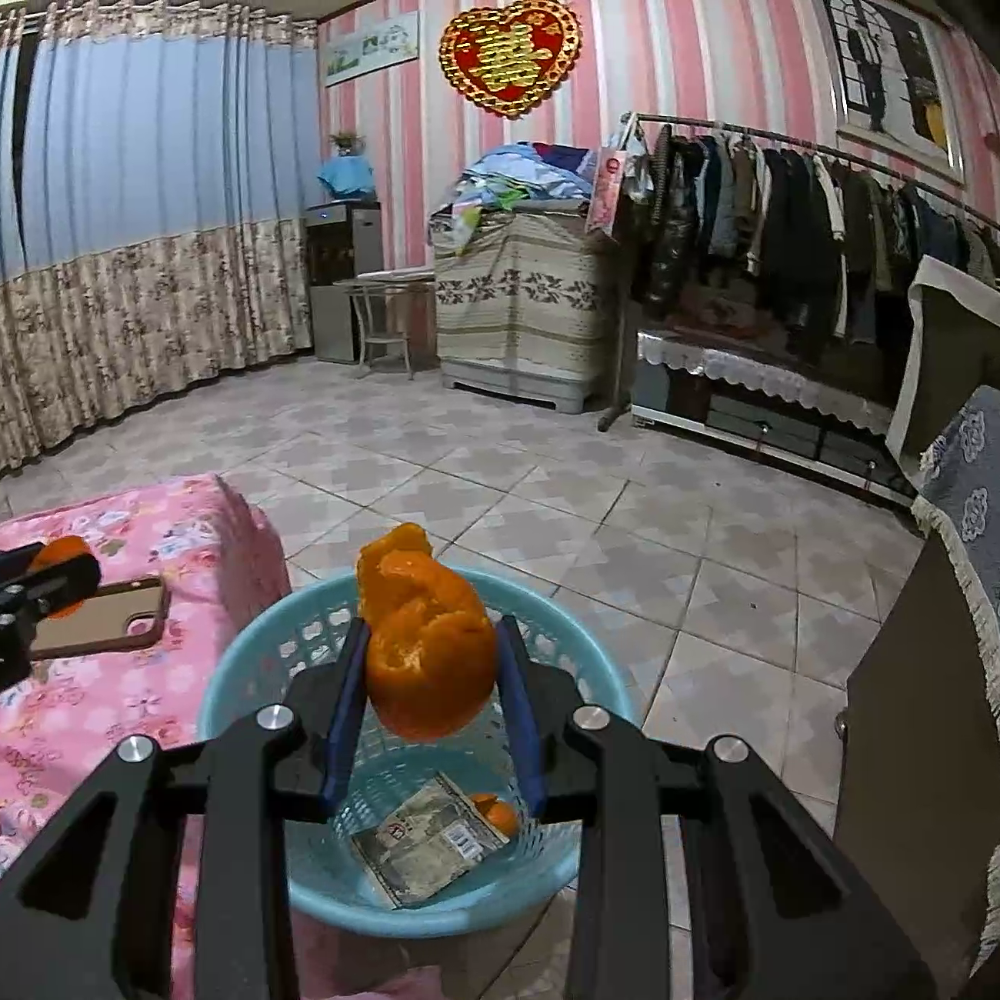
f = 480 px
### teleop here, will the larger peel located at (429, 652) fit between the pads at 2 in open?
yes

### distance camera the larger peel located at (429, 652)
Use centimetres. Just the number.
9.7

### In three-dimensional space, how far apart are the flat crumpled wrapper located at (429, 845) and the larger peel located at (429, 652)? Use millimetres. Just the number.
362

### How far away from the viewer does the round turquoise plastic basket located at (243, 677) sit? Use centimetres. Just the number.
26.9

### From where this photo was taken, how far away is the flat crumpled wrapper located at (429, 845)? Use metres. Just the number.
0.340

